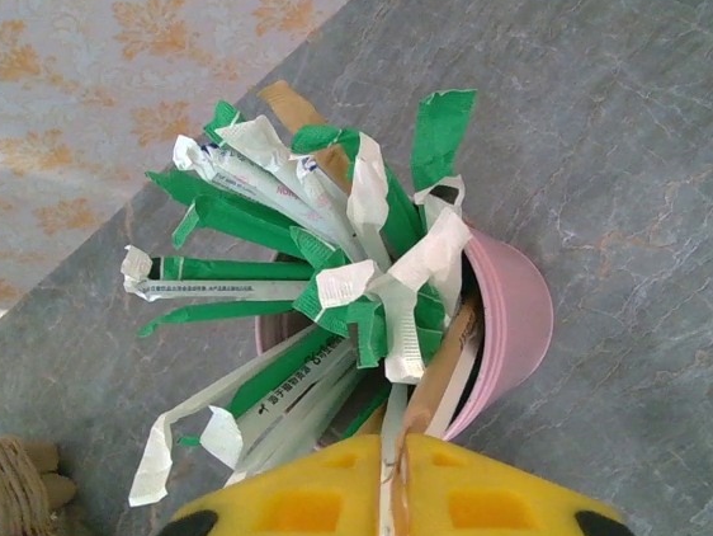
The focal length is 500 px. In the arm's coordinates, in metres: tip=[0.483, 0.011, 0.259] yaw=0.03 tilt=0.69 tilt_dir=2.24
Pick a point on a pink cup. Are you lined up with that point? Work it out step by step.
Pink cup: pixel (508, 306)
Spot straight below the gripper: (564, 355)
Gap right in the picture ~ -0.003 m
Gap up in the picture ~ 0.029 m
Picture right, in the arm's axes = (cos(yaw), sin(yaw)) = (cos(0.03), sin(0.03)) = (1.000, 0.030)
Picture up, in the arm's axes = (-sin(yaw), cos(yaw)) = (-0.030, 1.000)
Move = gap right * picture right + gap up * picture up = -0.003 * (1.000, 0.030) + 0.029 * (-0.030, 1.000) = (-0.004, 0.029) m
New position = tip + move = (0.483, 0.011) + (-0.004, 0.029) = (0.479, 0.040) m
Length of the move = sqrt((-0.004)**2 + 0.029**2) = 0.029 m
Lined up (within 0.02 m)? 0.029 >= 0.02, so no
